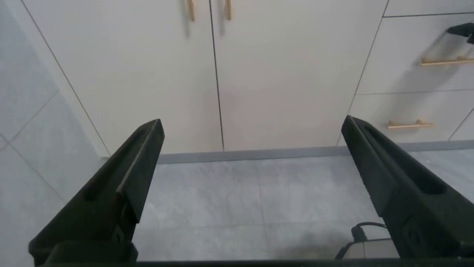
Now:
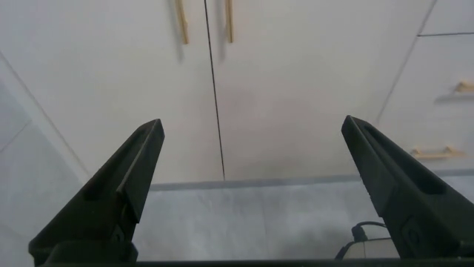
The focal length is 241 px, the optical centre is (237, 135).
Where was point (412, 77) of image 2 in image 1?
[381, 53]
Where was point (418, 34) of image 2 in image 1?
[383, 16]
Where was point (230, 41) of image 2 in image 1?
[229, 19]
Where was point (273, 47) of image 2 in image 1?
[263, 25]
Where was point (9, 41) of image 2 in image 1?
[49, 19]
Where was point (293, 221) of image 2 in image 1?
[285, 188]
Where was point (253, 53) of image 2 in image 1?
[247, 30]
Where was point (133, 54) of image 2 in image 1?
[149, 30]
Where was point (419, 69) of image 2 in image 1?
[386, 45]
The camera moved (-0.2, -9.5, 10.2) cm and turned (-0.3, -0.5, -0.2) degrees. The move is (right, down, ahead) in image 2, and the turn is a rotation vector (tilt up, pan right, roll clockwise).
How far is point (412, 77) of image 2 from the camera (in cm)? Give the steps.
Match in image 1: (381, 53)
Lens distortion: small
Corrected for the turn = (381, 53) rotated by (0.3, 0.5, 0.2) degrees = (384, 52)
Shift in x = 384 − 412 = -28 px
Pixels from centre = 384 − 237 = 147 px
Depth = (focal length × move right − pixels from centre × move ahead) / shift = (241 × (-0.2) − 147 × 10.2) / (-28) = (-48.2 − 1499.4) / (-28) = -1547.6 / (-28) = 55.3 cm
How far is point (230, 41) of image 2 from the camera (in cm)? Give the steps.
Match in image 1: (229, 19)
Lens distortion: small
Corrected for the turn = (229, 19) rotated by (0.3, 0.5, 0.2) degrees = (231, 17)
Shift in y = 17 − 41 = -24 px
Pixels from centre = 17 − 135 = -118 px
Depth = (focal length × move down − pixels from centre × move ahead) / shift = (241 × (-9.5) − (-118) × 10.2) / (-24) = (-2289.5 − (-1203.6)) / (-24) = -1085.9 / (-24) = 45.2 cm
